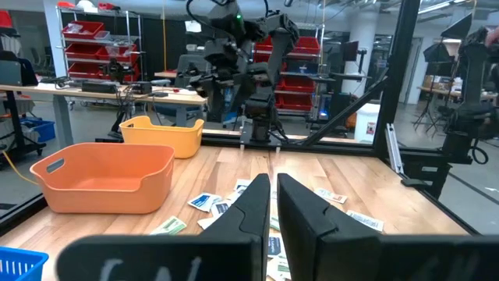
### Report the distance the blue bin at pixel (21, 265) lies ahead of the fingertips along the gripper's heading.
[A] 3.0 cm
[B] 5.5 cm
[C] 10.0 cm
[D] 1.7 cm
[C] 10.0 cm

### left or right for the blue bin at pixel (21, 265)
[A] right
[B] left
[B] left

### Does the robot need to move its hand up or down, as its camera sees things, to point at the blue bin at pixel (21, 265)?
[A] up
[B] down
[B] down

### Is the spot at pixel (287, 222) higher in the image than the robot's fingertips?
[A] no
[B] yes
[A] no

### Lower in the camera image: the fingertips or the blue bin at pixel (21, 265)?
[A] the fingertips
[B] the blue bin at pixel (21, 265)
[B] the blue bin at pixel (21, 265)

